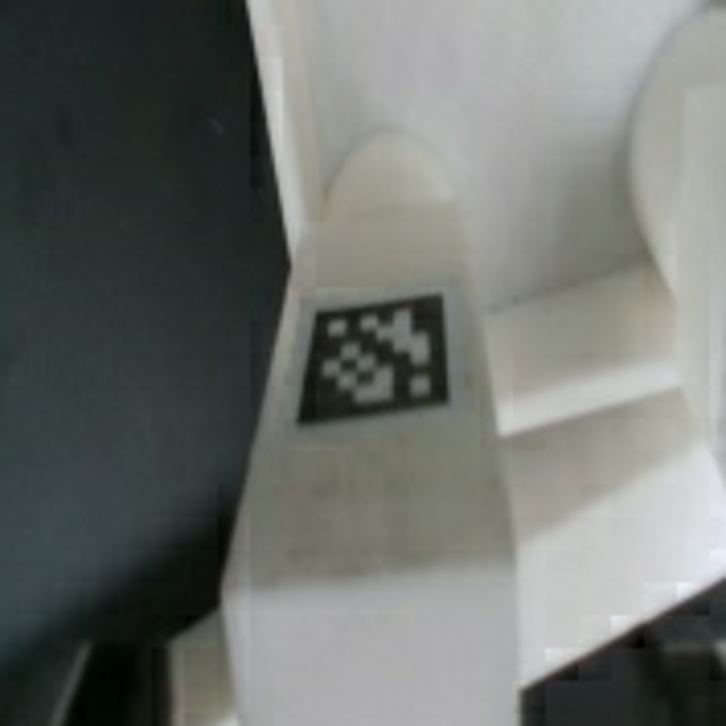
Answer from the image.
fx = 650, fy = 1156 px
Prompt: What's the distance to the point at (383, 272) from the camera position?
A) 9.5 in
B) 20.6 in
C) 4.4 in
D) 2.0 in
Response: C

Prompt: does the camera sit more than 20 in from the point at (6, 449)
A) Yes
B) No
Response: B

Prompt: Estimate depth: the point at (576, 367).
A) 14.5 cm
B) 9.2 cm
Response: A

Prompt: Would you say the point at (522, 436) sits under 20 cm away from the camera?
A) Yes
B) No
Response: A

